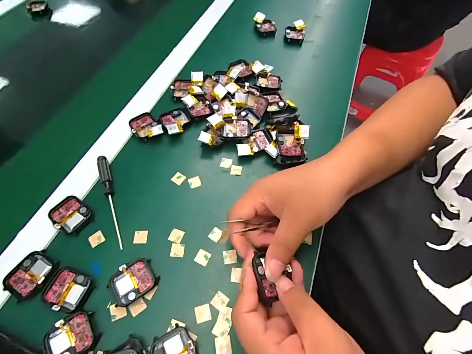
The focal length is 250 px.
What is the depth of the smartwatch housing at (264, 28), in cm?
50.8
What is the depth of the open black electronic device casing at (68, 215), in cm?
30.1
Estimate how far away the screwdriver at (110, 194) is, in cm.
31.1
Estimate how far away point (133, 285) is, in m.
0.26
